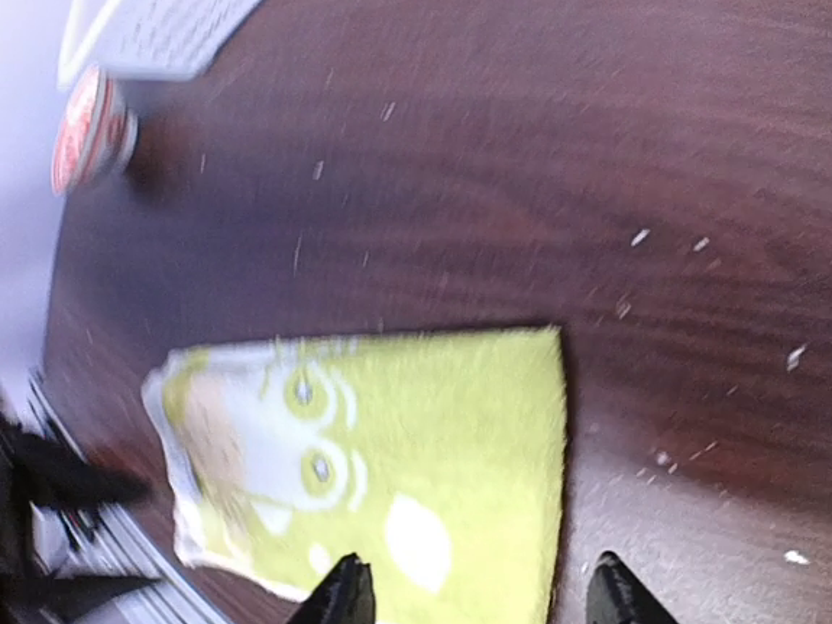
Measured from the fingertips, the lemon towel at (400, 452) is 9.6 cm away.
